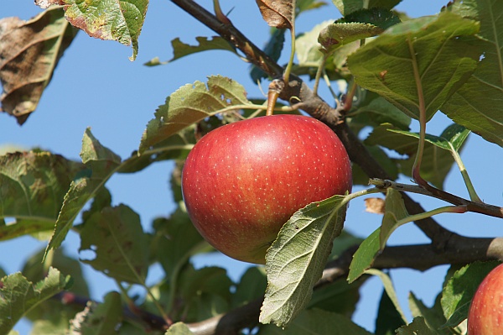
If you measured the red apple located at x=261, y=179 with a tape, what would you get along its longest side? Answer in centimeters. Use a full sentence.
Answer:
In real life, the red apple located at x=261, y=179 is about 7.6 cm long.
What distance separates the red apple located at x=261, y=179 from the green leaf located at x=418, y=63? Answer in centimeters. Use a full sentence.
Answer:
The direct distance between the red apple located at x=261, y=179 and the green leaf located at x=418, y=63 works out to 8.6 cm.
Edge to edge, how wide is the green leaf located at x=418, y=63? Answer in centimeters. Use a full sentence.
Answer:
Edge to edge, the green leaf located at x=418, y=63 spans 5.4 cm.
